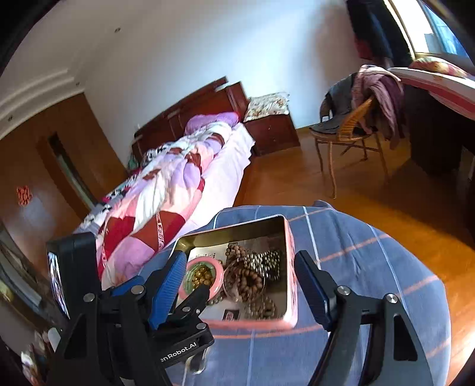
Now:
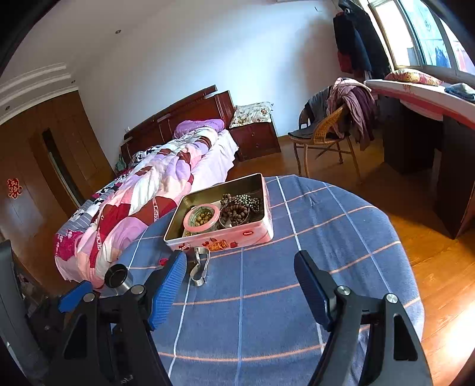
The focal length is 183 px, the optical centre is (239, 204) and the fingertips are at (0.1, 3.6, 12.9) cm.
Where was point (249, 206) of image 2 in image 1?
[264, 276]
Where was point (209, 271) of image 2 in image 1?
[209, 357]
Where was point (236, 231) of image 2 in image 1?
[244, 323]
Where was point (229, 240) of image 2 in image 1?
[234, 327]
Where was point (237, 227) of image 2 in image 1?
[246, 321]
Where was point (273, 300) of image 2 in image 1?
out of view
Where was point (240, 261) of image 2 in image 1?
[248, 352]
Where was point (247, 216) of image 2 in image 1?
[261, 291]
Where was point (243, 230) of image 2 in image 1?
[255, 323]
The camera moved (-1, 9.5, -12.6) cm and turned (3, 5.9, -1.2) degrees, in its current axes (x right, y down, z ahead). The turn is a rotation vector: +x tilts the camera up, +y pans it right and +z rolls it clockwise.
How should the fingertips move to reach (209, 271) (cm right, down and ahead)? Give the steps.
Same point in image 1: (209, 357)
Lens distortion: too large to triangulate
Estimated depth ≈ 28.5 cm
Right of the camera ≈ -4.9 cm
Down from the camera ≈ 11.0 cm
From the fingertips = (right, down, depth) − fingertips = (-4.9, 11.0, 28.5) − (0.1, 3.6, 12.9) = (-5.0, 7.4, 15.6) cm
Between the fingers? no
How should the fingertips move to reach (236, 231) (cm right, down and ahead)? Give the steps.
Same point in image 1: (244, 323)
Lens distortion: too large to triangulate
Estimated depth ≈ 28.5 cm
Right of the camera = (x − centre x) × depth / focal length = (236 − 239) × 28.5 / 183 = -0.5 cm
Down from the camera = (y − centre y) × depth / focal length = (231 − 204) × 28.5 / 183 = 4.2 cm
From the fingertips = (right, down, depth) − fingertips = (-0.5, 4.2, 28.5) − (0.1, 3.6, 12.9) = (-0.6, 0.6, 15.6) cm
Between the fingers? no
